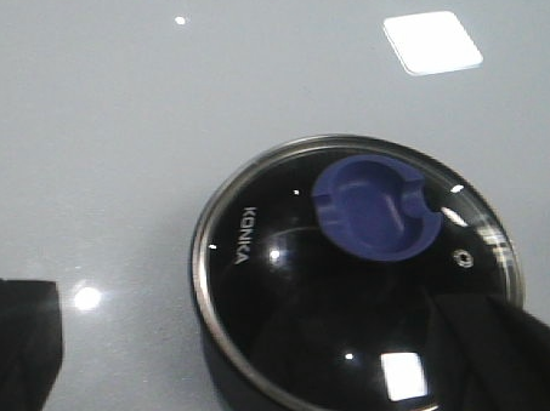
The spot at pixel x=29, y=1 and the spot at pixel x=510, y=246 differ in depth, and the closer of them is the spot at pixel x=510, y=246.
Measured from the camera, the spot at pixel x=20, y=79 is 50 cm away.
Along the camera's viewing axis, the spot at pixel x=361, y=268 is 30 cm out.
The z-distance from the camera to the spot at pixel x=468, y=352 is 9 cm.
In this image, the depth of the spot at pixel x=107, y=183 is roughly 45 cm.
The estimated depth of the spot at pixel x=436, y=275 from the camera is 31 cm.
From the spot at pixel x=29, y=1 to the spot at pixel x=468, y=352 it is 59 cm.
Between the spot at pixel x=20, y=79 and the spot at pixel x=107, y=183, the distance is 14 cm.
